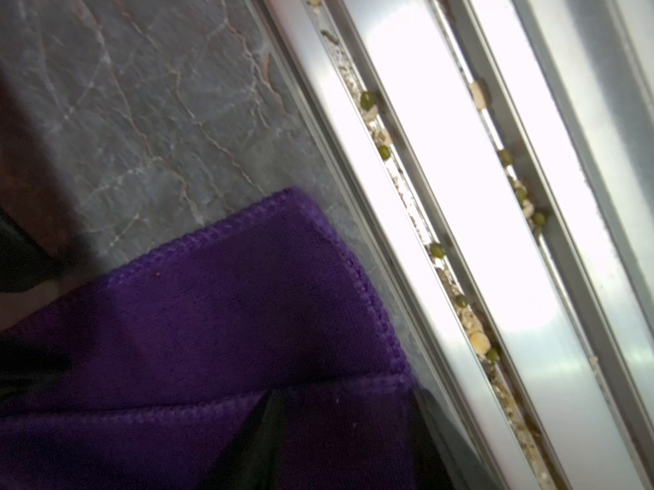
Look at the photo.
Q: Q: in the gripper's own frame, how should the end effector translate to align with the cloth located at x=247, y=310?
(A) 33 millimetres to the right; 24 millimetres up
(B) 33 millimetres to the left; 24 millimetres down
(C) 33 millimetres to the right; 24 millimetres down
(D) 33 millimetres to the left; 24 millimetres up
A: D
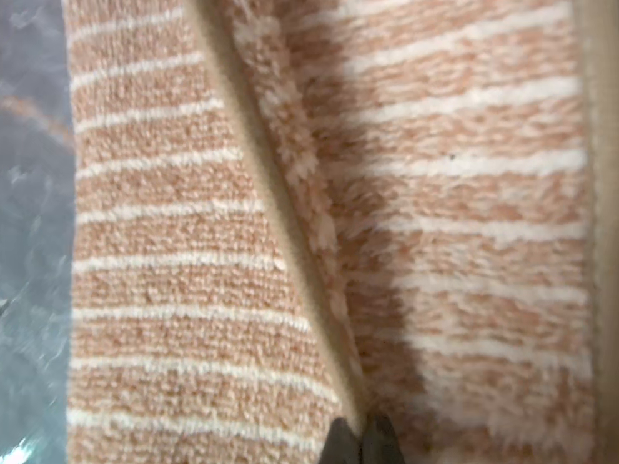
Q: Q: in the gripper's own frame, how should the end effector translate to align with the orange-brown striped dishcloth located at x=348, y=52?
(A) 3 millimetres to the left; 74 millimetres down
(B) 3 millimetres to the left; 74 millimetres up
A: B
